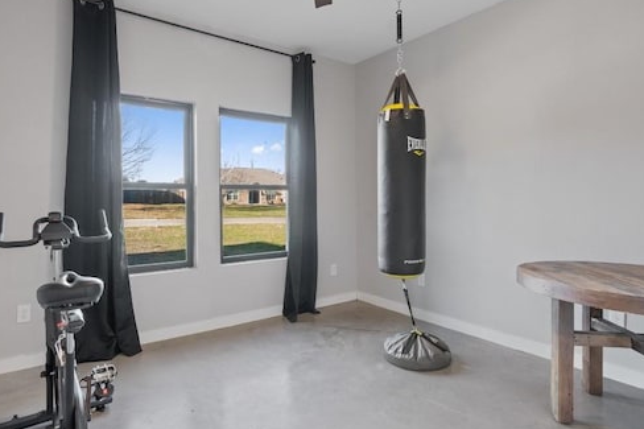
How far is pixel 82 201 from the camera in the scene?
271cm

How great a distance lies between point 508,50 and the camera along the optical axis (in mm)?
3086

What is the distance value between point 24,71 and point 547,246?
4015mm

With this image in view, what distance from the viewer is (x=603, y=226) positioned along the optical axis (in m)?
2.66

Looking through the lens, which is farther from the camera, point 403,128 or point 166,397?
point 403,128

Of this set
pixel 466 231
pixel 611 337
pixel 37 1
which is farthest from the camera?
pixel 466 231

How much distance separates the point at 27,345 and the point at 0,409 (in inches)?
23.4

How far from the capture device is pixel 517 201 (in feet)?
10.2

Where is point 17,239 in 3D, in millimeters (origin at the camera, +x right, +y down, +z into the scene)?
(-2140, 174, 2571)

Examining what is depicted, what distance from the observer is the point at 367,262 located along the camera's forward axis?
445 centimetres

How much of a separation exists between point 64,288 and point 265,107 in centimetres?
277

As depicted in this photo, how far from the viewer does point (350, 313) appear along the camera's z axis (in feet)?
13.3

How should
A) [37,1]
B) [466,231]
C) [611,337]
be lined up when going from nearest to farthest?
[611,337], [37,1], [466,231]

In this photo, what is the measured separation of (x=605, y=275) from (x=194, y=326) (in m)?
3.01

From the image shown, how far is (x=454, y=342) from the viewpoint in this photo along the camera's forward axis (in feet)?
10.7

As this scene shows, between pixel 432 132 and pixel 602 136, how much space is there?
136 cm

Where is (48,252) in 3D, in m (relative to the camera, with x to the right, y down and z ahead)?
(-1.99, 0.28, 2.67)

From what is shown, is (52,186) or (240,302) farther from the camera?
(240,302)

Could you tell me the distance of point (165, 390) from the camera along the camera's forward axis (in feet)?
7.87

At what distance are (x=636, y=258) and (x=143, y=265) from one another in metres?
3.59

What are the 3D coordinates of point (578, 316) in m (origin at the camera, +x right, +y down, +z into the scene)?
(1.80, 0.71, 2.82)

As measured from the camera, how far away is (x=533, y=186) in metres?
3.00

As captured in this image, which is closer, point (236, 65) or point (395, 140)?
point (395, 140)
